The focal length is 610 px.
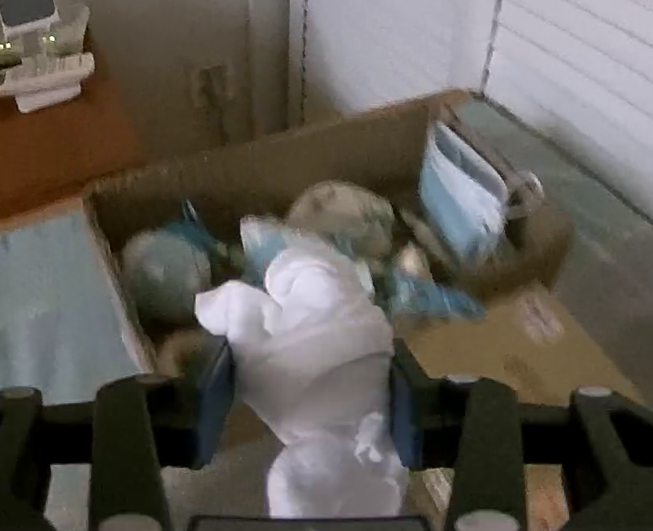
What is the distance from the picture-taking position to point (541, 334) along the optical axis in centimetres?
25.8

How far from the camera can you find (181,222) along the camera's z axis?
0.326 metres

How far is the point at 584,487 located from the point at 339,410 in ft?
0.221

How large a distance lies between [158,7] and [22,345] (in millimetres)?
700

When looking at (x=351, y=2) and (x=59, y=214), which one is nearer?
(x=59, y=214)

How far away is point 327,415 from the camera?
137mm

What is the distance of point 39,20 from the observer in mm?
562

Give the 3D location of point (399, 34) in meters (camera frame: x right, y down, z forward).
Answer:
(0.090, -0.279, 0.696)

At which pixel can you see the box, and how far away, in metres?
[267,150], 0.338 metres

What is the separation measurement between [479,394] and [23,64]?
69.3 centimetres

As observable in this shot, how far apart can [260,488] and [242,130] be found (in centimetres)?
88.7

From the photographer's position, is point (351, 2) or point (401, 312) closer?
point (401, 312)

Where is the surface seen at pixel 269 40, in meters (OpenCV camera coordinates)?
(-0.094, -0.376, 0.965)

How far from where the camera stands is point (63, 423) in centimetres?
9.0

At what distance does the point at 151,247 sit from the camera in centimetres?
29.2

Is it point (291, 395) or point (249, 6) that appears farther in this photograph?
point (249, 6)

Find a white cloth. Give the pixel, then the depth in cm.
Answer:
(316, 321), 13.9 cm

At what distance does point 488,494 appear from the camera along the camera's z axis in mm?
70

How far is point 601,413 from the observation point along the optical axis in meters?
0.087
